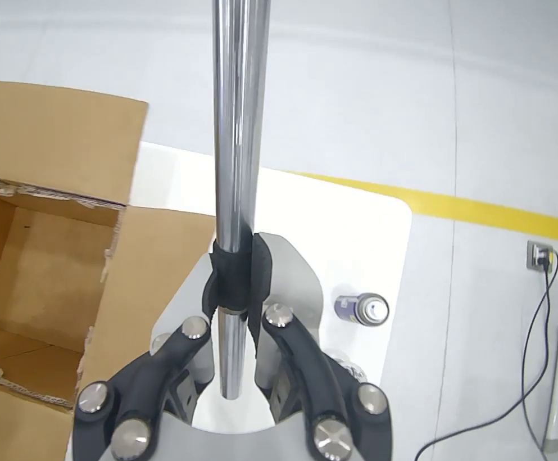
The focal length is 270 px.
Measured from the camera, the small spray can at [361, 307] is 351 mm away.
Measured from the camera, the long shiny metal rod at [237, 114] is 86 mm away.
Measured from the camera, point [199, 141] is 1091 mm away.
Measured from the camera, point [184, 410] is 74 mm away.
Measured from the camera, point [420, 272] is 1009 mm away.
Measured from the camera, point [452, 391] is 931 mm away.
